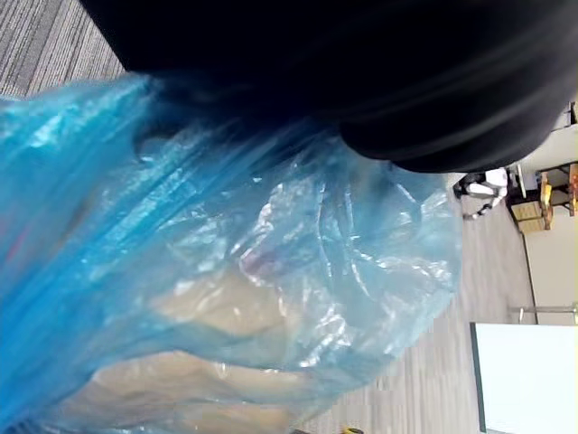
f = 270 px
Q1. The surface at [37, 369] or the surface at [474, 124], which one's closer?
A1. surface at [474, 124]

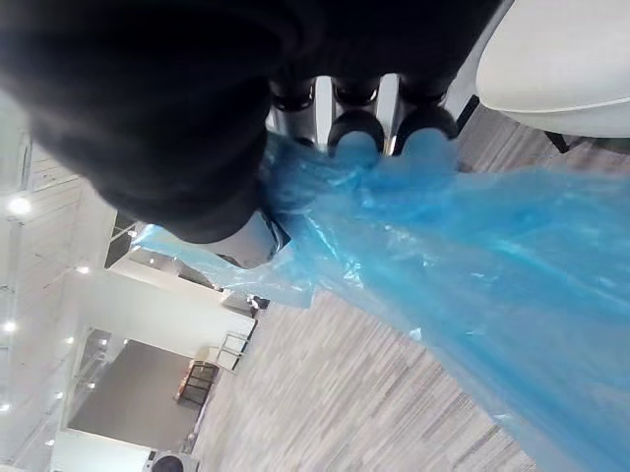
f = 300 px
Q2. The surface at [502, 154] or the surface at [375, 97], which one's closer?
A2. surface at [375, 97]

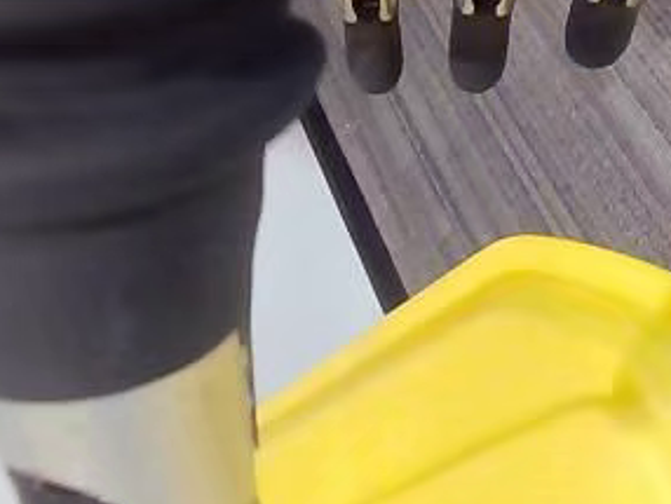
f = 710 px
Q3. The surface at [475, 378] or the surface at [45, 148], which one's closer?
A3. surface at [45, 148]

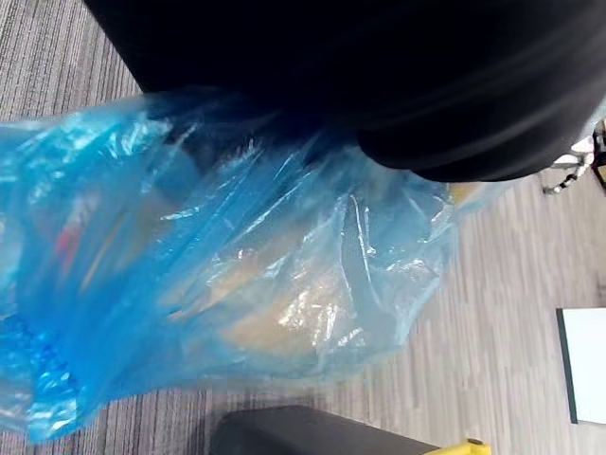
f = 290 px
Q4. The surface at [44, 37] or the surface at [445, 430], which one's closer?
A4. surface at [44, 37]

